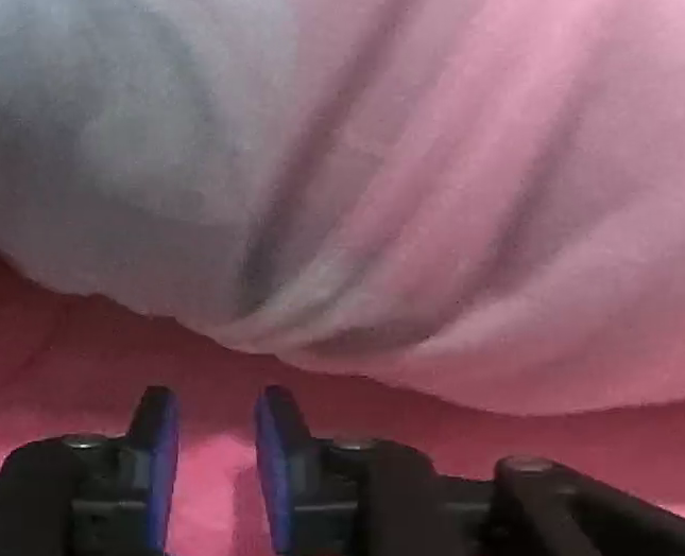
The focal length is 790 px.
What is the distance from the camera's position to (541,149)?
0.113 meters

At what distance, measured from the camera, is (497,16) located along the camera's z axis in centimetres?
10.6

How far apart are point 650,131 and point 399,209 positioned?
0.040 meters

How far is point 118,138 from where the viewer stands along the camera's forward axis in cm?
11.4

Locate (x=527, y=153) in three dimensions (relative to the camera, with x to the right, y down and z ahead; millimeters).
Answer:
(27, -18, 113)

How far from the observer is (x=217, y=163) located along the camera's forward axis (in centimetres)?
11.5

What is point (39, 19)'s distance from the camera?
104 millimetres

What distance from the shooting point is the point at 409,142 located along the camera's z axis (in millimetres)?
114

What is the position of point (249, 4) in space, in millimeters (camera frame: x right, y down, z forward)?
(-12, -38, 105)

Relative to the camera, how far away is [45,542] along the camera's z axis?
73 millimetres

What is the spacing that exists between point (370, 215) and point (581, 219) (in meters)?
0.033

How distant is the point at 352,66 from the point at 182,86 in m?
0.024

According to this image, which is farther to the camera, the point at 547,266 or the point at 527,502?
the point at 547,266

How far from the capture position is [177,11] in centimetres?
10.4

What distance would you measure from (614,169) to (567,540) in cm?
5.9

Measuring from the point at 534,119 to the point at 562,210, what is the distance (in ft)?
0.053

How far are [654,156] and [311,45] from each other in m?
0.054

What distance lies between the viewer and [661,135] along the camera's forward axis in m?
0.111

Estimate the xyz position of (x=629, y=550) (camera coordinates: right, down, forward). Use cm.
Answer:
(3.4, 3.1, 8.4)
